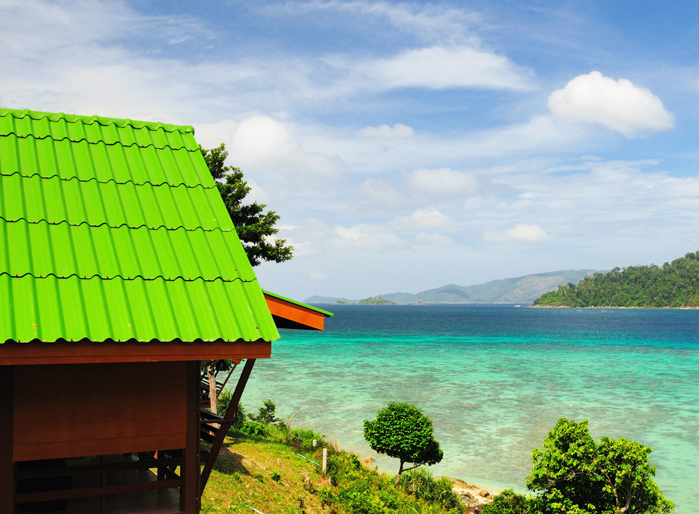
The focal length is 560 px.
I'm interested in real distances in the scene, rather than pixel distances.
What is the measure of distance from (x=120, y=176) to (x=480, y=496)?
25264 mm

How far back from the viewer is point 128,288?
5.72 metres

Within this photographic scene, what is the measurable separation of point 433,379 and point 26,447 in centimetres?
6401

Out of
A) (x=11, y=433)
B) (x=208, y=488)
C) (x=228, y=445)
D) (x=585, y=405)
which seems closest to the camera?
(x=11, y=433)

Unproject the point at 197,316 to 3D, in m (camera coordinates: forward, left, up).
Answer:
(5.70, 1.55, -0.61)

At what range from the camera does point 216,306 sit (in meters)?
5.88

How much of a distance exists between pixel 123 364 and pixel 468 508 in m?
22.6

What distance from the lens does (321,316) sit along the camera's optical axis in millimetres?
7539

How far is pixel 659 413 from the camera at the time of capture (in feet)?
172

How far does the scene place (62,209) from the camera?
638 cm

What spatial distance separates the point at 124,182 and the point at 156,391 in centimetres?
265

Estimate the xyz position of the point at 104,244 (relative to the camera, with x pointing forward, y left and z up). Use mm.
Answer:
(6121, 2683, 134)

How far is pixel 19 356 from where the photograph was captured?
194 inches

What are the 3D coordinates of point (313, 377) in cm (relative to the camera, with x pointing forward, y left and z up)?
(6638, 427, -1432)

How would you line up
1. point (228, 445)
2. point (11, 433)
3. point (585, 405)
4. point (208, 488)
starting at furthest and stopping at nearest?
point (585, 405), point (228, 445), point (208, 488), point (11, 433)

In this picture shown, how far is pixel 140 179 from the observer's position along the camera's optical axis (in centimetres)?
722

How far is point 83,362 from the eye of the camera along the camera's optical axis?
5102 millimetres

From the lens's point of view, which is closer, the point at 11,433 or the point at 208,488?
the point at 11,433

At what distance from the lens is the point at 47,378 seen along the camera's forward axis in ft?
19.3

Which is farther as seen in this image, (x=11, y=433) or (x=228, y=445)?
(x=228, y=445)

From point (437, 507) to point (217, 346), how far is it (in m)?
20.2

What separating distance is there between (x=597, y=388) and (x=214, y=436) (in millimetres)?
65216

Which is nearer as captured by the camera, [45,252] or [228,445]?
[45,252]
